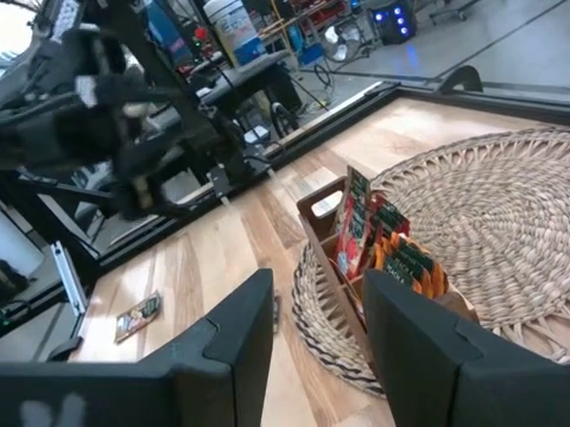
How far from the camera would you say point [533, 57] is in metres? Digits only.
2.752
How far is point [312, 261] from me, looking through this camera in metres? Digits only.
0.464
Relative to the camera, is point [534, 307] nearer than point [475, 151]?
yes
